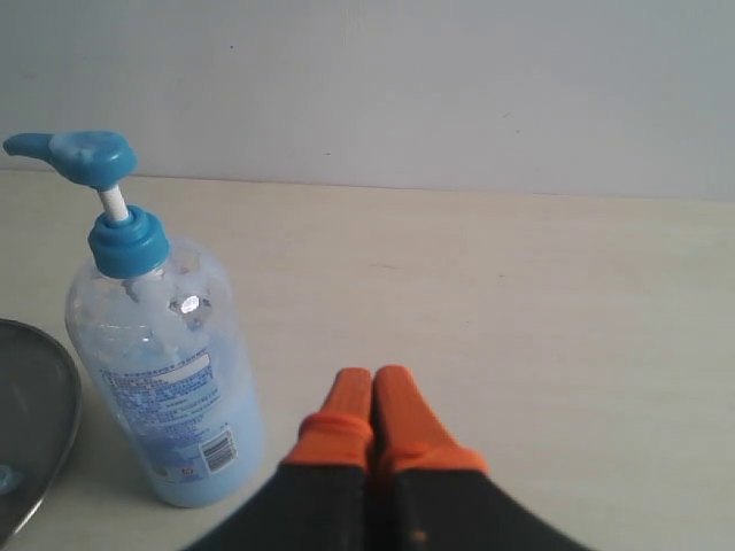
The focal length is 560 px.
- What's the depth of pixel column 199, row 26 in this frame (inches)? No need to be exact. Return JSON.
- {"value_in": 23}
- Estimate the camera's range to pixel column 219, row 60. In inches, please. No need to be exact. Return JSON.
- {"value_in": 23}
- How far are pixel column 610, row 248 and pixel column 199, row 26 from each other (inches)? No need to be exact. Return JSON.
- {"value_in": 19}
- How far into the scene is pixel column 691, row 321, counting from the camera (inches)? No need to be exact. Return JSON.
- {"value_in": 20}
